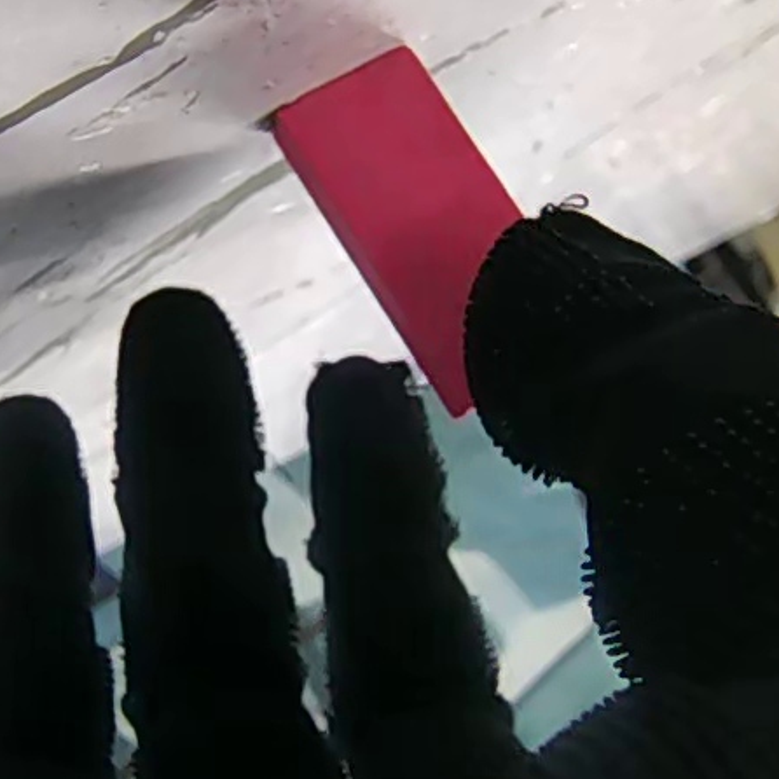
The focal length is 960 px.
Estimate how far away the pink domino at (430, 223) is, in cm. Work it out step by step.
Physical size: about 2.0 cm
Edge pixels: (358, 270), (499, 180)
Size in the image = sqrt((499 - 358)^2 + (270 - 180)^2) = 167 px
Distance from the camera = focal length * physical size / size in the image = 960 * 2.0 / 167 = 11.5 cm
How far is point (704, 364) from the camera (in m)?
0.071
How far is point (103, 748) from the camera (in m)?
0.113
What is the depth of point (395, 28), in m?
0.107
